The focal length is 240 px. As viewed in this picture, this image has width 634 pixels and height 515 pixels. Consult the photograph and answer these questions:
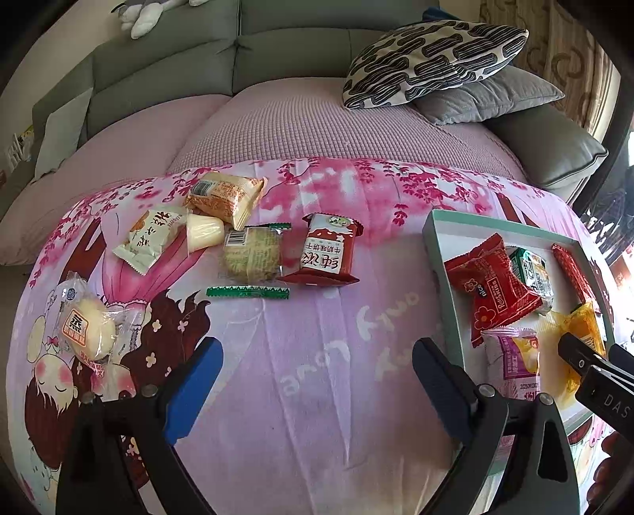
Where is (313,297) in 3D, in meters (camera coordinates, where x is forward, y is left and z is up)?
(0.194, 0.002, -0.019)

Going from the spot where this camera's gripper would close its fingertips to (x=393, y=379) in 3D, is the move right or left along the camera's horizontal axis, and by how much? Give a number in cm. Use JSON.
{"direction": "right", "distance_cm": 5.6}

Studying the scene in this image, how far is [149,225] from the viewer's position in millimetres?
216

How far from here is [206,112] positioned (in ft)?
1.757

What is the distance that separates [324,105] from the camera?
0.393 meters

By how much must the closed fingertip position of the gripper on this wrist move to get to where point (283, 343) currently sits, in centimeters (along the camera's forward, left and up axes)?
(4.3, 2.4, -1.7)

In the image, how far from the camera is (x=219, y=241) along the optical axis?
0.730 feet

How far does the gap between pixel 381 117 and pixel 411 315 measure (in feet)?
1.197

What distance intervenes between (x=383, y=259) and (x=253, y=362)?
5.55 inches

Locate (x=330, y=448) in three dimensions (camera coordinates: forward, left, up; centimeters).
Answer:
(13.2, -1.0, -11.7)

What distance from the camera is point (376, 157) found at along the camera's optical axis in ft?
1.064

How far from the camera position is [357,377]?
0.159m

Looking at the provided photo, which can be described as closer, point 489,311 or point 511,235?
point 489,311

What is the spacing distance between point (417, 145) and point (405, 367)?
0.341m

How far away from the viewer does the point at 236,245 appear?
0.667 ft

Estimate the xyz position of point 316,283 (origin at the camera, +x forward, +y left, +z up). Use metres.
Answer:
(0.185, -0.001, -0.008)

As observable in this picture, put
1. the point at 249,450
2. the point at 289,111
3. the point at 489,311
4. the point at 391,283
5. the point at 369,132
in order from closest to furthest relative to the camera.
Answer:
the point at 249,450
the point at 489,311
the point at 391,283
the point at 369,132
the point at 289,111

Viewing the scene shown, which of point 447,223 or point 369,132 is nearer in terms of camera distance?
point 447,223

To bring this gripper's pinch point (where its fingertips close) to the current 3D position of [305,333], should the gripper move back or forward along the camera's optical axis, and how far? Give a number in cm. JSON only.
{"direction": "forward", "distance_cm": 4.7}

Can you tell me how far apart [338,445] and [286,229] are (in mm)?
189

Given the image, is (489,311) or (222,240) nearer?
(489,311)

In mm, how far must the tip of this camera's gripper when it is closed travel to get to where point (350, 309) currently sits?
64

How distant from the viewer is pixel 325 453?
130 millimetres

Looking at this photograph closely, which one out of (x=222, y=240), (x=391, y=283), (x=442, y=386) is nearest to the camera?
(x=442, y=386)

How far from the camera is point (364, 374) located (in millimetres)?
160

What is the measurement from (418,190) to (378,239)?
99 millimetres

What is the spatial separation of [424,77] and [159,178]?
49.2 centimetres
